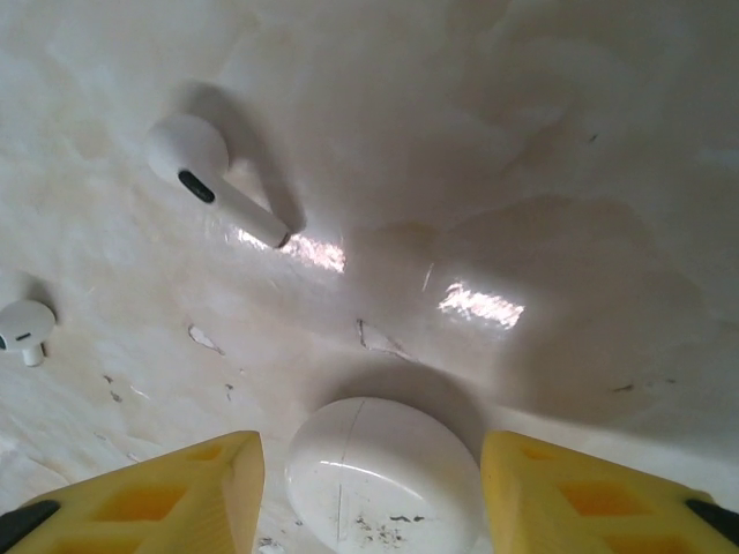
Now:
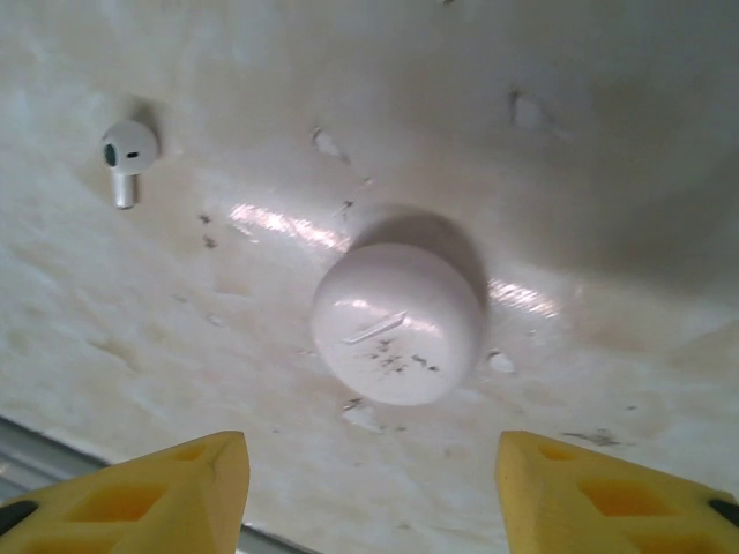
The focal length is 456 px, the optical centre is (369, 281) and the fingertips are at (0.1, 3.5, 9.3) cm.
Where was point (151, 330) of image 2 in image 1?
[82, 458]
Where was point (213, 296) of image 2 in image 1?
[127, 438]
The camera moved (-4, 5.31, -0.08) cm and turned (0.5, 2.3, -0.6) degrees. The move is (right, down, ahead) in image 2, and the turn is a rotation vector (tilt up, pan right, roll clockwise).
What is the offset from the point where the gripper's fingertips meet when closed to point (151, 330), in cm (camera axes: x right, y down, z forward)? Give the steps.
In image 1: (82, 458)
Lens distortion: small
With the camera's turn undone = (82, 458) rotated by (-0.5, -2.3, 0.6) degrees = (53, 464)
Shift in y = 464 − 330 = 134 px
Pixels from centre = 464 − 281 = 183 px
Depth = (focal length × move down − pixels from centre × move ahead) / shift = (456 × 5.31 − 183 × (-0.08)) / 134 = (2421.36 − (-14.64)) / 134 = 2436 / 134 = 18.2 cm
Right of the camera = (x − centre x) × depth / focal length = (151 − 369) × 18.2 / 456 = -8.7 cm
Down from the camera = (y − centre y) × depth / focal length = (330 − 281) × 18.2 / 456 = 2.0 cm
From the fingertips = (right, down, depth) − fingertips = (-8.7, 2.0, 18.2) − (0.1, 3.5, 9.3) = (-8.8, -1.5, 8.9) cm
Is that point where the fingertips would close? no
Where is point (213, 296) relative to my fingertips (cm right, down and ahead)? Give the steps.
In image 1: (127, 438)
Lens distortion: small
With the camera's turn undone = (127, 438) rotated by (-0.5, -2.3, 0.6) degrees = (101, 443)
Shift in y = 443 − 296 = 147 px
Pixels from centre = 443 − 281 = 162 px
Depth = (focal length × move down − pixels from centre × move ahead) / shift = (456 × 5.31 − 162 × (-0.08)) / 147 = (2421.36 − (-12.96)) / 147 = 2434.32 / 147 = 16.6 cm
Right of the camera = (x − centre x) × depth / focal length = (213 − 369) × 16.6 / 456 = -5.7 cm
Down from the camera = (y − centre y) × depth / focal length = (296 − 281) × 16.6 / 456 = 0.5 cm
From the fingertips = (right, down, depth) − fingertips = (-5.7, 0.5, 16.6) − (0.1, 3.5, 9.3) = (-5.8, -3.0, 7.3) cm
Is that point where the fingertips would close? no
